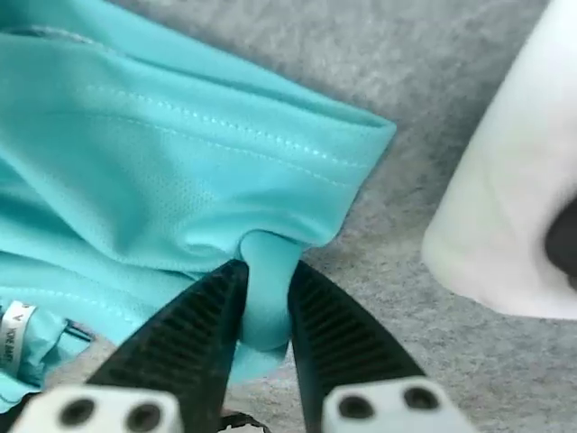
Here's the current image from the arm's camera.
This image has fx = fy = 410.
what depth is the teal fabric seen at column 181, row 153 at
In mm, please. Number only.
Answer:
112
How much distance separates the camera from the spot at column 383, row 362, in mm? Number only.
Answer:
87
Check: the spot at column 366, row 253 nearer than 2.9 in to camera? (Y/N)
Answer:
N
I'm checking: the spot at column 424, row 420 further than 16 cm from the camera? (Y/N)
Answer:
N
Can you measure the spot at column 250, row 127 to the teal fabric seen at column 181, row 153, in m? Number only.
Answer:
0.022
